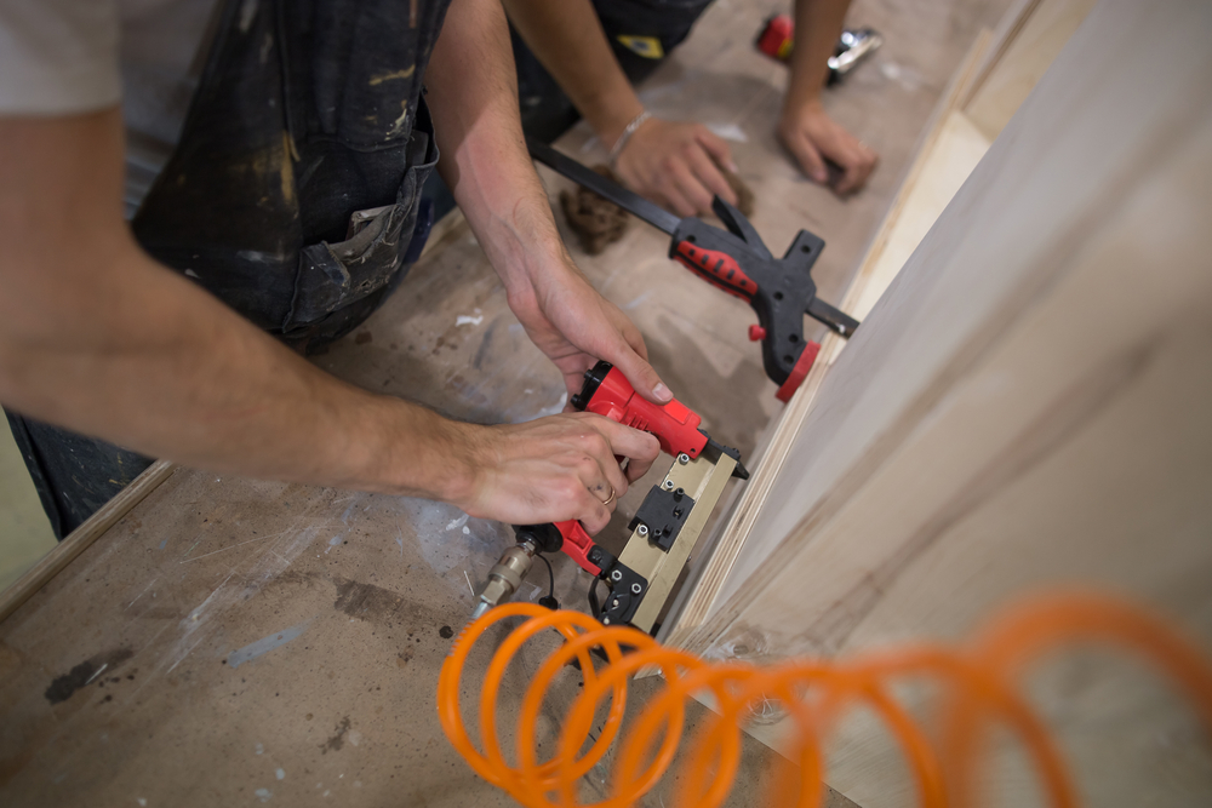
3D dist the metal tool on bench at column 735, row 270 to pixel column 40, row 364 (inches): 20
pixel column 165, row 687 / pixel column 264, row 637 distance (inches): 2
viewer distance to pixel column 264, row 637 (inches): 18
